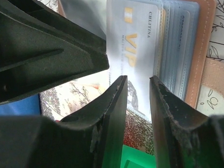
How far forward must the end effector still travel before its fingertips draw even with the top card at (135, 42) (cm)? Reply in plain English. Estimated 2.4 centimetres.
